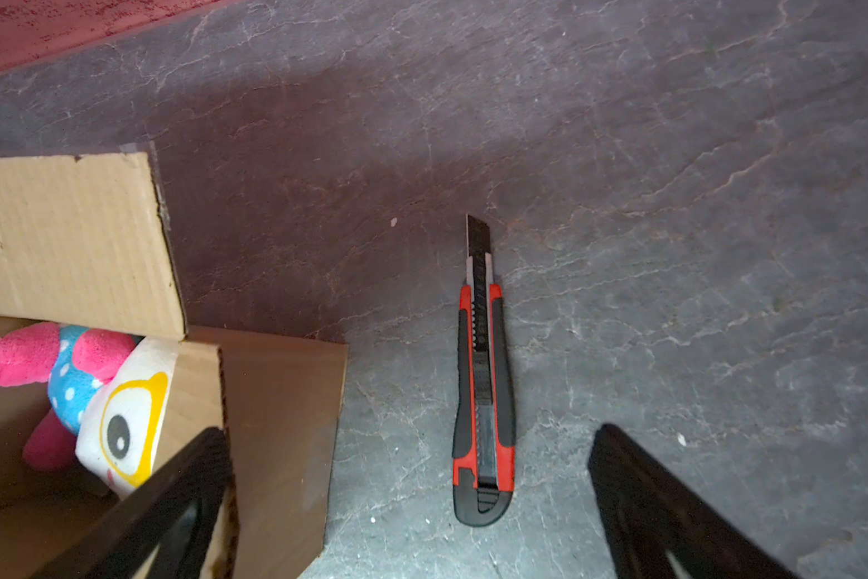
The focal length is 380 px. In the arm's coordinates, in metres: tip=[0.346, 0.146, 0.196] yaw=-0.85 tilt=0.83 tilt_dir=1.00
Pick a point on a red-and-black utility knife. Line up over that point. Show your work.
Red-and-black utility knife: pixel (482, 448)
Where the gripper would land: (474, 400)
Offset right in the image ≈ 0.002 m
Offset up in the image ≈ -0.027 m
Image right, in the arm's axes = (cos(yaw), sin(yaw)) = (cos(-0.85), sin(-0.85)) = (0.660, -0.751)
Image up, in the arm's axes = (-sin(yaw), cos(yaw)) = (0.751, 0.660)
Move = offset right × image right + offset up × image up = 0.002 × (0.660, -0.751) + (-0.027) × (0.751, 0.660) = (-0.019, -0.019) m
Target = tip + move = (0.346, 0.146) + (-0.019, -0.019) = (0.327, 0.127) m
Length of the move = √((-0.019)² + (-0.019)²) = 0.027 m
Lined up before moving (within 0.02 m)? 0.027 ≥ 0.02, so no
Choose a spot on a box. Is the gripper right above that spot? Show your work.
Box: pixel (14, 241)
Where the gripper would land: (474, 400)
Offset right in the image ≈ -0.177 m
Offset up in the image ≈ 0.069 m
Image right, in the arm's axes = (cos(yaw), sin(yaw)) = (cos(-0.85), sin(-0.85)) = (0.660, -0.751)
Image up, in the arm's axes = (-sin(yaw), cos(yaw)) = (0.751, 0.660)
Move = offset right × image right + offset up × image up = -0.177 × (0.660, -0.751) + 0.069 × (0.751, 0.660) = (-0.065, 0.178) m
Target = tip + move = (0.346, 0.146) + (-0.065, 0.178) = (0.281, 0.324) m
Length of the move = √((-0.065)² + 0.178²) = 0.189 m
Lined up (within 0.02 m)? 0.189 ≥ 0.02, so no
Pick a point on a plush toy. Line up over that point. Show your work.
Plush toy: pixel (106, 374)
Where the gripper would land: (474, 400)
Offset right in the image ≈ -0.217 m
Offset up in the image ≈ 0.017 m
Image right, in the arm's axes = (cos(yaw), sin(yaw)) = (cos(-0.85), sin(-0.85)) = (0.660, -0.751)
Image up, in the arm's axes = (-sin(yaw), cos(yaw)) = (0.751, 0.660)
Move = offset right × image right + offset up × image up = -0.217 × (0.660, -0.751) + 0.017 × (0.751, 0.660) = (-0.130, 0.174) m
Target = tip + move = (0.346, 0.146) + (-0.130, 0.174) = (0.216, 0.320) m
Length of the move = √((-0.130)² + 0.174²) = 0.217 m
Lined up before moving (within 0.02 m)? 0.217 ≥ 0.02, so no
